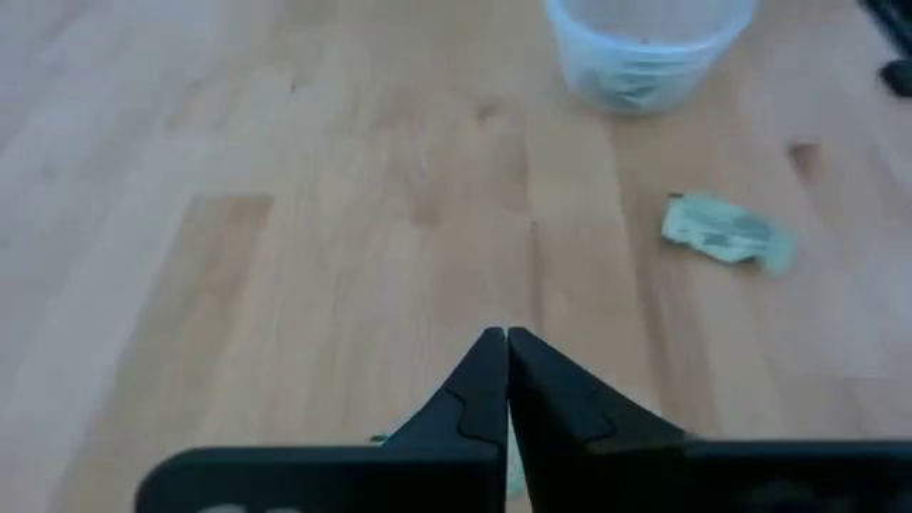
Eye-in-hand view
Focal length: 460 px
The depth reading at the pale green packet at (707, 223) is 22.2 cm.
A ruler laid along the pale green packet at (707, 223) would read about 5.8 cm.
